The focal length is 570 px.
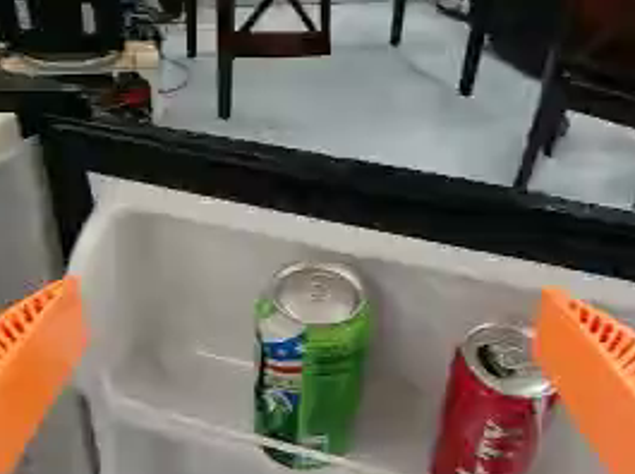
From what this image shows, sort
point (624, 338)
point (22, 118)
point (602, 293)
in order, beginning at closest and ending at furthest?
point (624, 338) < point (602, 293) < point (22, 118)

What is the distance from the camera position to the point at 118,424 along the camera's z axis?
0.39 m

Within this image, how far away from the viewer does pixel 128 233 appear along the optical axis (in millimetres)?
357

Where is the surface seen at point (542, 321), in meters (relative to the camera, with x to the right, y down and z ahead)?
(0.071, 0.026, 0.185)

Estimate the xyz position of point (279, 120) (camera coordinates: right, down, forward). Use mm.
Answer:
(-152, -463, 2236)

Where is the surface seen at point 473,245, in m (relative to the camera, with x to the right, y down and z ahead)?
(0.081, 0.004, 0.302)

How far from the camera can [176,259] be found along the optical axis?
0.37 metres

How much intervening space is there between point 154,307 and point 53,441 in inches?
9.80

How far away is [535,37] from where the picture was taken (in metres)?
2.75

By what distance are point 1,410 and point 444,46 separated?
332.9 cm

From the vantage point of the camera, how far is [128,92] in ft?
5.59

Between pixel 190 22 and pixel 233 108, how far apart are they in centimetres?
66.7

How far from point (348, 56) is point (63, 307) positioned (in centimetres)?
292.5

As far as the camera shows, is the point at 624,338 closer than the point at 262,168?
Yes

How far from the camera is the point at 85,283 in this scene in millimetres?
334

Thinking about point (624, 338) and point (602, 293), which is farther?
point (602, 293)

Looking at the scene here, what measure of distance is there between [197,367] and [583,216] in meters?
0.27

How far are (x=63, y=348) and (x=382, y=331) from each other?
209 mm

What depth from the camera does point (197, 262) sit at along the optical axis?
370mm

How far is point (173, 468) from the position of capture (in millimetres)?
413

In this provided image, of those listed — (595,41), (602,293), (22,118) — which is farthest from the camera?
(595,41)

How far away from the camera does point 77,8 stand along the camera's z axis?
1497 mm
